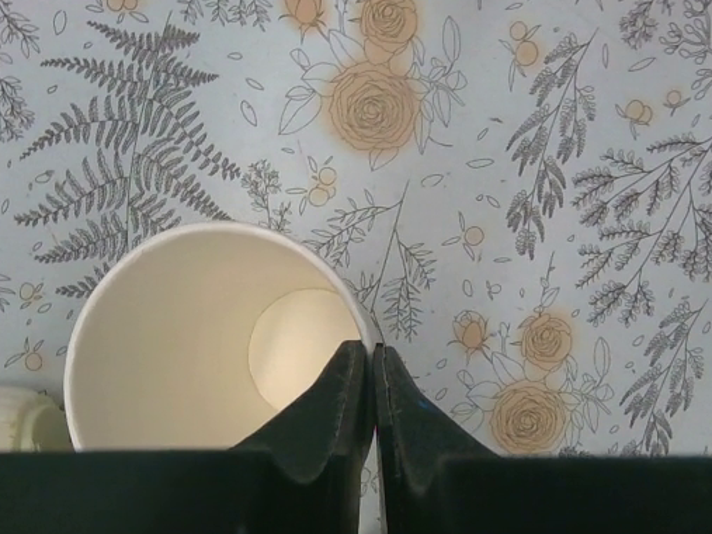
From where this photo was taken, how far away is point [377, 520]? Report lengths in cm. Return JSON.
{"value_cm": 27.8}

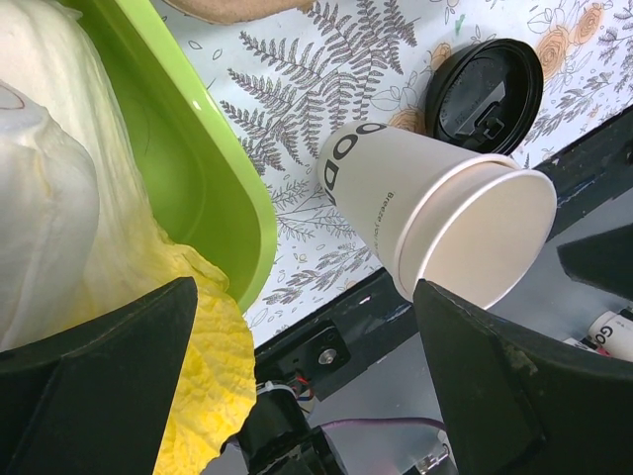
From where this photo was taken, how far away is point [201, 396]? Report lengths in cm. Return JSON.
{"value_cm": 16.8}

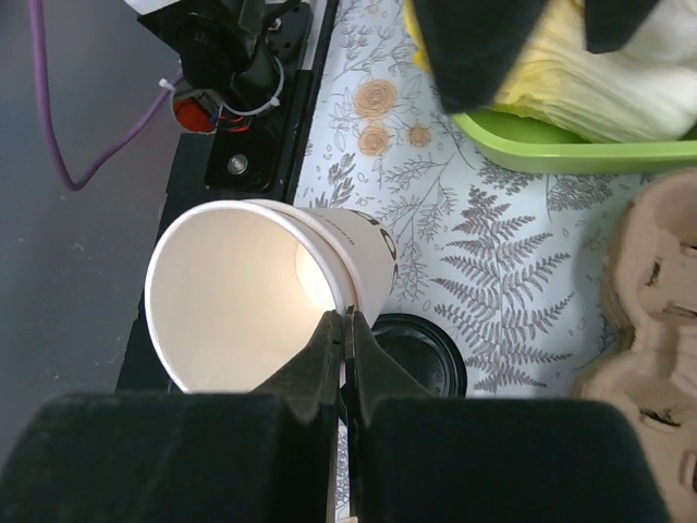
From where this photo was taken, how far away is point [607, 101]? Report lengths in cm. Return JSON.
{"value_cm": 26.2}

